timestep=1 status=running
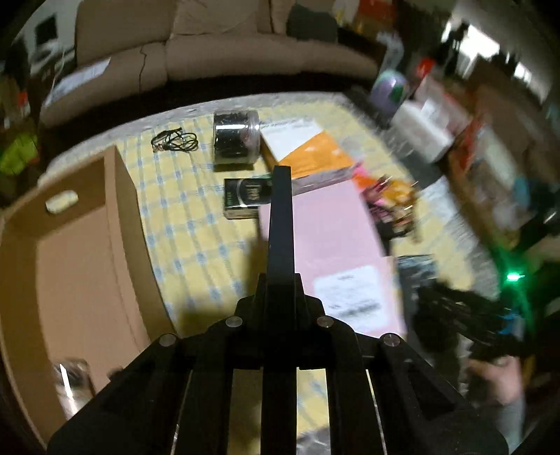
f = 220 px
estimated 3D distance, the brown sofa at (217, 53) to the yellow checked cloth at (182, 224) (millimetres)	823
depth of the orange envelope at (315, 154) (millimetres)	287
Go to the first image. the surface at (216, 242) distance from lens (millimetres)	254
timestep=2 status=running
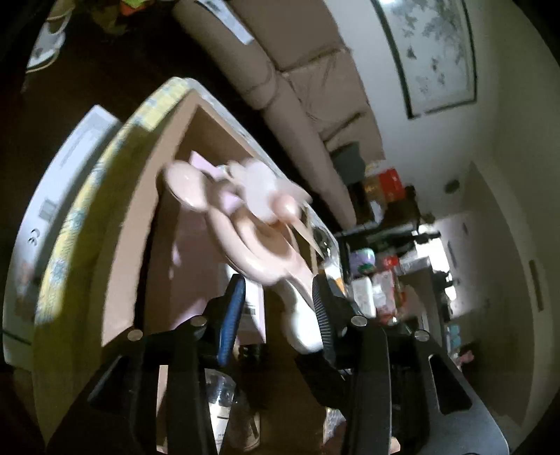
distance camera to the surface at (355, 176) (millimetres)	1709
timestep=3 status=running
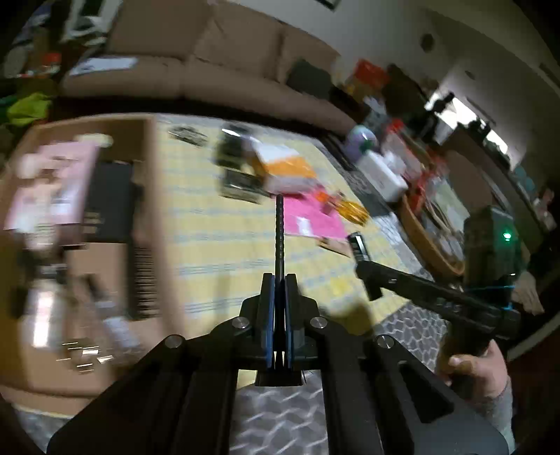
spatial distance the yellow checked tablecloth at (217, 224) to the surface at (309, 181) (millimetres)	193
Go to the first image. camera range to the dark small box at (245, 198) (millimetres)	264
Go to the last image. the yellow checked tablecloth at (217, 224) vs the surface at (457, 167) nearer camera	yellow checked tablecloth at (217, 224)
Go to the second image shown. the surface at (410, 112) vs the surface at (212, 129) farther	surface at (410, 112)
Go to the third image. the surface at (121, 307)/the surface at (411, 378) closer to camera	surface at (411, 378)
